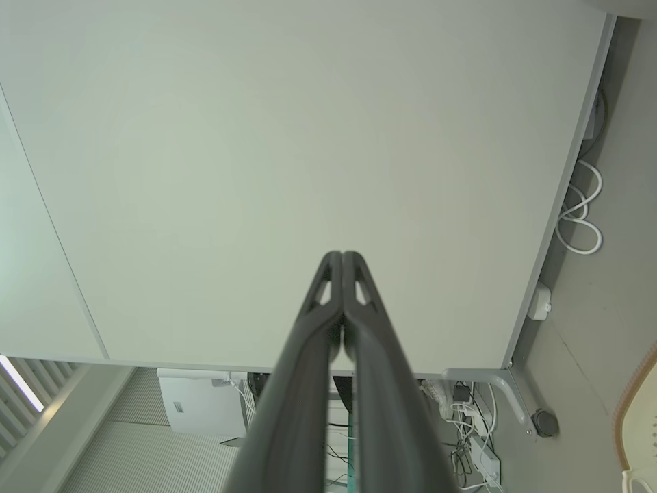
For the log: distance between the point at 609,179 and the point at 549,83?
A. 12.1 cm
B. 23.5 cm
B.
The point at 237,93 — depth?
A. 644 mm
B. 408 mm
A.
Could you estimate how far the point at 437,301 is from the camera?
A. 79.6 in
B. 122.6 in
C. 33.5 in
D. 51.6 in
C.
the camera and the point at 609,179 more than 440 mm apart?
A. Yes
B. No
A.
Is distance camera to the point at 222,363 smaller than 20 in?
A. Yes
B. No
B.
